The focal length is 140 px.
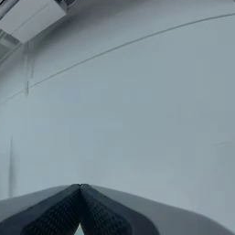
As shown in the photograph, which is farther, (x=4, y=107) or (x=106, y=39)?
(x=4, y=107)

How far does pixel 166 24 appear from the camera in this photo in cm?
114.7

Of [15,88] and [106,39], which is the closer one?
[106,39]

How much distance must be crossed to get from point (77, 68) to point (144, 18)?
86.1cm

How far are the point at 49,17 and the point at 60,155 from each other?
1.728 m

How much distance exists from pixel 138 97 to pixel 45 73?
1270 millimetres

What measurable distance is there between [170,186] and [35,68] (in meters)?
2.126

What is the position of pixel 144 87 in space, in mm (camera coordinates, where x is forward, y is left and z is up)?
(1113, -214, 237)

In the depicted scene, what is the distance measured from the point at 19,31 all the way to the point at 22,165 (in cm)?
188.9

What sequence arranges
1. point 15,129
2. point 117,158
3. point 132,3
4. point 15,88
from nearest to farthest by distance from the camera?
point 117,158
point 132,3
point 15,129
point 15,88

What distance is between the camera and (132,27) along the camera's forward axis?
1265 mm

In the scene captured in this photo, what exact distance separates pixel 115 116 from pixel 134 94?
0.230 meters

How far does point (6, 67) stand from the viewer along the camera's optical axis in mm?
2125

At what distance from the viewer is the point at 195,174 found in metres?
0.870

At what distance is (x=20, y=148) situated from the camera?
1.484 m

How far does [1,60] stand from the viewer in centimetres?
200.3

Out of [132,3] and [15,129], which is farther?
[15,129]

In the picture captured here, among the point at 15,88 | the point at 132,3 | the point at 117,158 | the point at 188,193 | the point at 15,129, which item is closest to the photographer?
the point at 188,193

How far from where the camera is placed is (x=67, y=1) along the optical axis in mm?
1472

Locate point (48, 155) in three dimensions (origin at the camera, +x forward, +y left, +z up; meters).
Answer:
(1.300, 0.705, -0.406)

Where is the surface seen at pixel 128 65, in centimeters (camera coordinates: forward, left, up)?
(119.7, -10.8, 45.5)

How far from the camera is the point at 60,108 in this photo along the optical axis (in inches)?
53.92

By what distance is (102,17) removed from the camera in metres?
1.433
